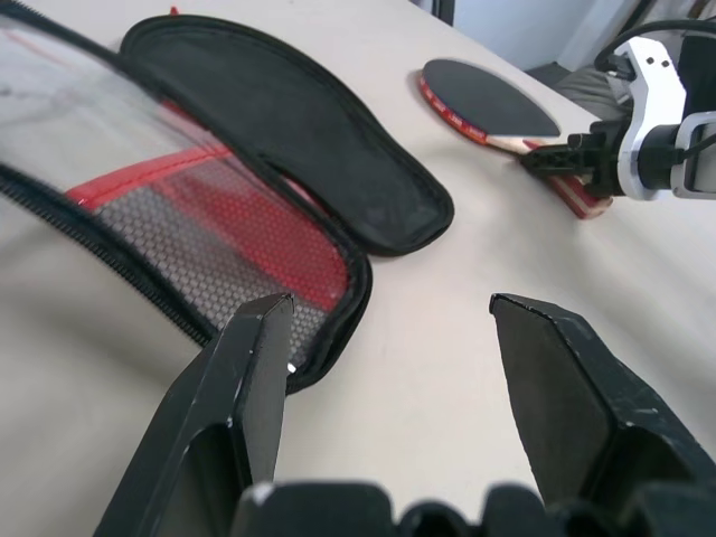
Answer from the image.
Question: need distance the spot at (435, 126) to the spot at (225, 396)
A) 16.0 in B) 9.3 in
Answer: A

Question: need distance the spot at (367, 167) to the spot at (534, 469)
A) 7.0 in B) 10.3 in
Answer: B

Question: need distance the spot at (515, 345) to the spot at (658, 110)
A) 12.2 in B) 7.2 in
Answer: A

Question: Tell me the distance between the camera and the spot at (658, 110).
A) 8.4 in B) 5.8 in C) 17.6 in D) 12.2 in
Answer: D

